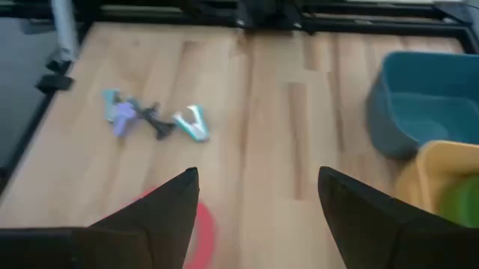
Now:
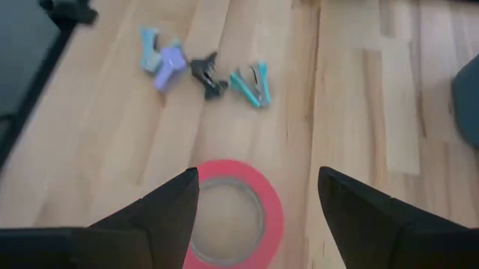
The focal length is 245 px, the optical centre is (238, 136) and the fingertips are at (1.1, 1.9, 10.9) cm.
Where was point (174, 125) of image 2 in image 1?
[130, 162]
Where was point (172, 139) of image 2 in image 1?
[129, 174]
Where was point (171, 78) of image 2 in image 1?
[126, 125]
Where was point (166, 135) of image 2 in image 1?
[124, 171]
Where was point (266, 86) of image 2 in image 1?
[203, 124]
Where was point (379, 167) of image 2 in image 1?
[302, 183]
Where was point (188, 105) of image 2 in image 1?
[143, 145]
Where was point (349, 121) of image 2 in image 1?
[277, 145]
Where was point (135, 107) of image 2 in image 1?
[99, 152]
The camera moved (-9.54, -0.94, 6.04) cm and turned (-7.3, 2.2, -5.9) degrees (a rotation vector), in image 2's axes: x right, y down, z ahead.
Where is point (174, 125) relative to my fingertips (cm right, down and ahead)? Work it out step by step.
Match in image 1: (130, 162)
Lens distortion: small
With the camera's turn undone = (130, 162) rotated by (7.3, -2.2, 5.9) degrees = (118, 119)
Disparity in x = 118 - 174 = -56 px
Pixels from centre = 118 - 238 = -120 px
Depth = (focal length · move right - pixels from centre · move ahead) / disparity = (245 · (-9.54) - (-120) · 6.04) / (-56) = (-2337.3 - (-724.8)) / (-56) = -1612.5 / (-56) = 28.8 cm
Right of the camera = (x - centre x) · depth / focal length = (174 - 238) · 28.8 / 245 = -7.5 cm
Down from the camera = (y - centre y) · depth / focal length = (125 - 136) · 28.8 / 245 = -1.3 cm
Offset = (right, down, depth) - fingertips = (-7.5, -1.3, 28.8) - (1.1, 1.9, 10.9) = (-8.6, -3.2, 17.9) cm
Between the fingers? no
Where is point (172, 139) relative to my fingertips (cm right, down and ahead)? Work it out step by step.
Match in image 1: (129, 174)
Lens distortion: small
With the camera's turn undone = (129, 174) rotated by (7.3, -2.2, 5.9) degrees = (117, 131)
Disparity in x = 117 - 172 = -55 px
Pixels from centre = 117 - 238 = -121 px
Depth = (focal length · move right - pixels from centre · move ahead) / disparity = (245 · (-9.54) - (-121) · 6.04) / (-55) = (-2337.3 - (-730.84)) / (-55) = -1606.46 / (-55) = 29.2 cm
Right of the camera = (x - centre x) · depth / focal length = (172 - 238) · 29.2 / 245 = -7.9 cm
Down from the camera = (y - centre y) · depth / focal length = (139 - 136) · 29.2 / 245 = 0.4 cm
Offset = (right, down, depth) - fingertips = (-7.9, 0.4, 29.2) - (1.1, 1.9, 10.9) = (-9.0, -1.5, 18.3) cm
Between the fingers? no
